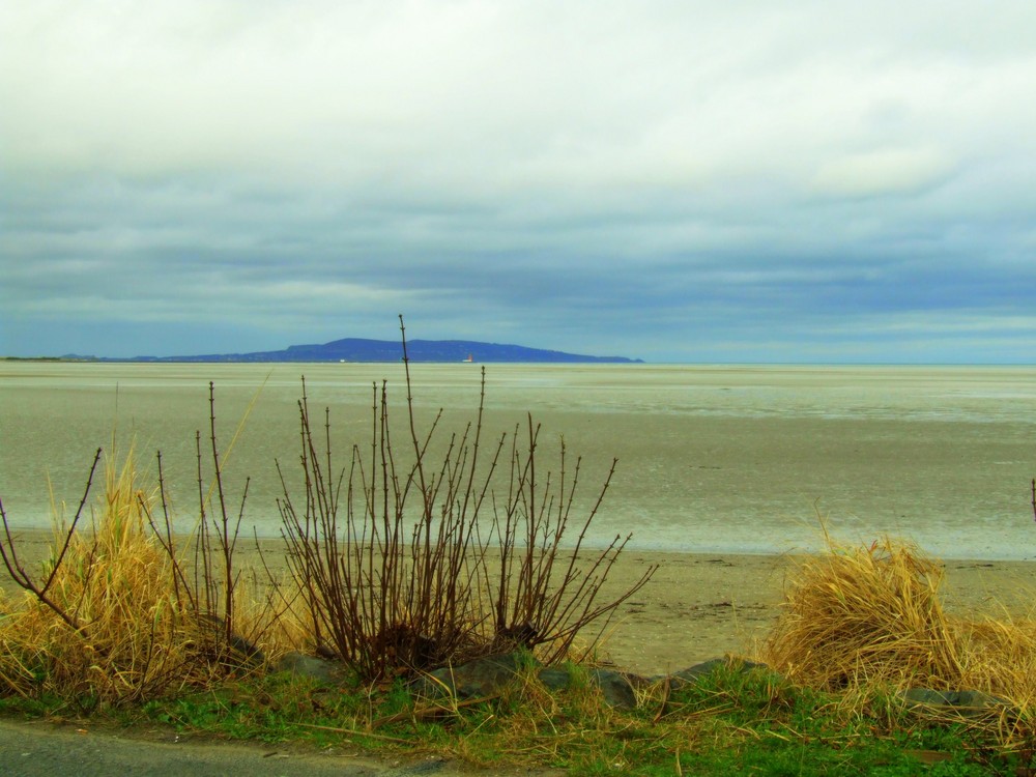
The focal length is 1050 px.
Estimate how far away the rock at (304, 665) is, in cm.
588.3
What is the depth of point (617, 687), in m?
5.52
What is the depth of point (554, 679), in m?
5.54
